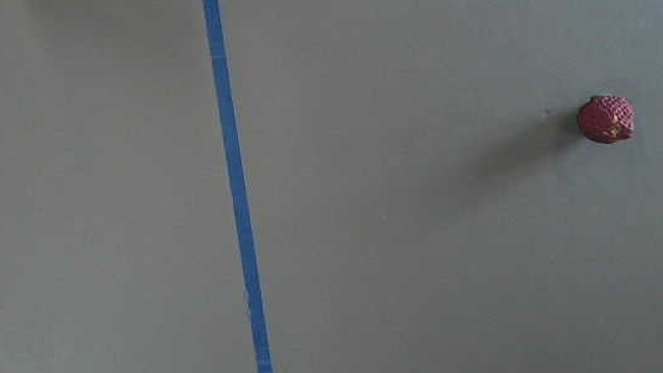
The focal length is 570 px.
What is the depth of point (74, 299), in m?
0.379
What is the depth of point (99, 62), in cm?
36.7
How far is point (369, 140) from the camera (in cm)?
37.3
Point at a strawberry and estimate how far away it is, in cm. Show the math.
Location: (606, 116)
Edge pixels: (605, 96), (605, 143)
Span in the image = 143 - 96 = 47 px
Actual span: about 2.9 cm
Depth = focal length * actual span / span in the image = 570 * 2.9 / 47 = 35.2 cm
